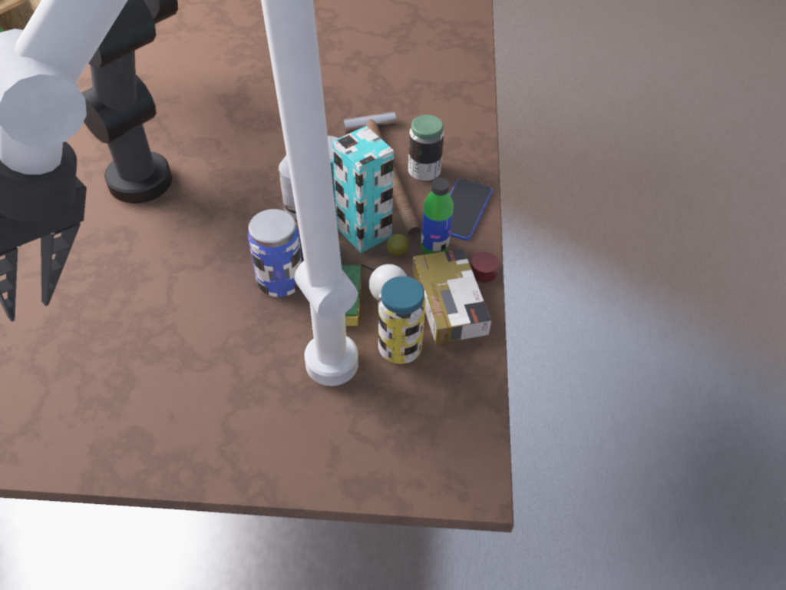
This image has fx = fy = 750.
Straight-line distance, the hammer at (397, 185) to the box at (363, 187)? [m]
0.21

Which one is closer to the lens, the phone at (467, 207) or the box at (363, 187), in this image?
box

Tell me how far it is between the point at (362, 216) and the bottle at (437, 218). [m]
0.13

